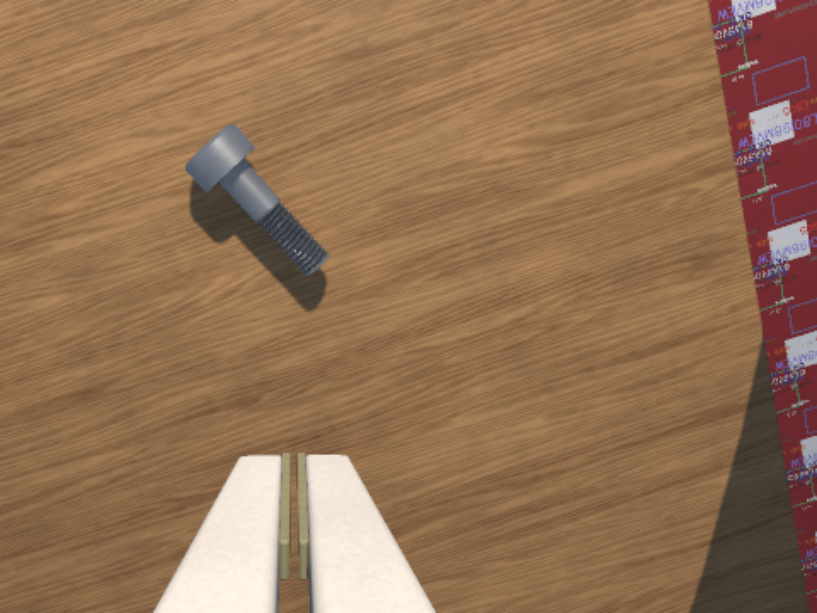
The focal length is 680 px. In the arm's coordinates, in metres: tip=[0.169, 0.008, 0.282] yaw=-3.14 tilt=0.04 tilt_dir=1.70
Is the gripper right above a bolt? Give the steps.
Bolt: pixel (254, 194)
Where the gripper would land: (290, 210)
Error right in the image ≈ -0.020 m
Error up in the image ≈ 0.012 m
Image right, in the arm's axes = (cos(yaw), sin(yaw)) = (cos(-3.14), sin(-3.14)) = (-1.000, -0.002)
Image up, in the arm's axes = (-sin(yaw), cos(yaw)) = (0.002, -1.000)
Move = error right * image right + error up * image up = -0.020 * (-1.000, -0.002) + 0.012 * (0.002, -1.000) = (0.020, -0.012) m
New position = tip + move = (0.169, 0.008) + (0.020, -0.012) = (0.189, -0.004) m
Distance to move = sqrt(0.020^2 + (-0.012)^2) = 0.023 m
Lined up (within 0.02 m)? 0.023 >= 0.02, so no
